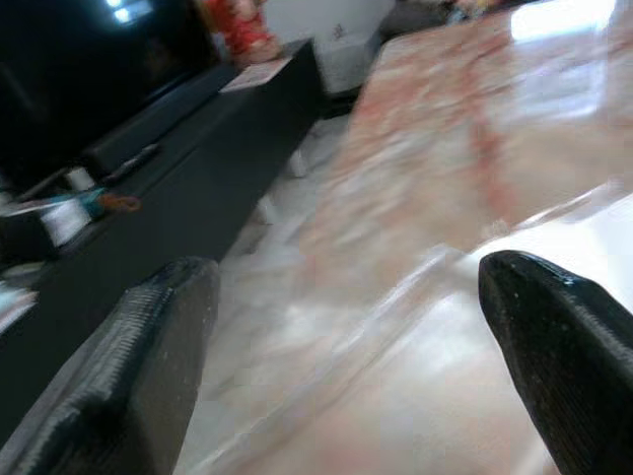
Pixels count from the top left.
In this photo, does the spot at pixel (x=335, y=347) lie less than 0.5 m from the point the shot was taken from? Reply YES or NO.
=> YES.
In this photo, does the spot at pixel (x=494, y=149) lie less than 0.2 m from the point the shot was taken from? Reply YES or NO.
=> NO.
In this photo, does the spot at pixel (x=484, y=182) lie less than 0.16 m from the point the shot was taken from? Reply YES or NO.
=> NO.
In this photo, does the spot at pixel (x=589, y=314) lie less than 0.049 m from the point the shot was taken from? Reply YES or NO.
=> NO.
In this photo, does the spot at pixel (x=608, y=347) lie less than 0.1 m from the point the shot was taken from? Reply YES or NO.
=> YES.
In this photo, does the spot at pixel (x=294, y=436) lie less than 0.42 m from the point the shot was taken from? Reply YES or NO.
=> YES.
